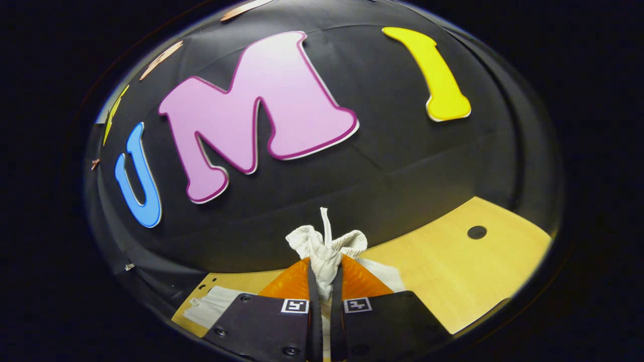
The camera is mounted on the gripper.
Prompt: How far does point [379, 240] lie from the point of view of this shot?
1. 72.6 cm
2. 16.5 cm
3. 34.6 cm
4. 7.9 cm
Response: 3. 34.6 cm

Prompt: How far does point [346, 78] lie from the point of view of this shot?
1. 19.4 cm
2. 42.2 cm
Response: 1. 19.4 cm

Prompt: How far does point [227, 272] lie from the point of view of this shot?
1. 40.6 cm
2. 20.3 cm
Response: 1. 40.6 cm

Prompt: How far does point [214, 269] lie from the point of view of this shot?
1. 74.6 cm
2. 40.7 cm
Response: 2. 40.7 cm

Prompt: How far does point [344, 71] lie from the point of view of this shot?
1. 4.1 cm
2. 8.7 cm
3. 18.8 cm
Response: 3. 18.8 cm

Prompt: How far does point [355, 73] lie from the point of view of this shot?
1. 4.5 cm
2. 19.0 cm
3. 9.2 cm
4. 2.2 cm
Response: 2. 19.0 cm

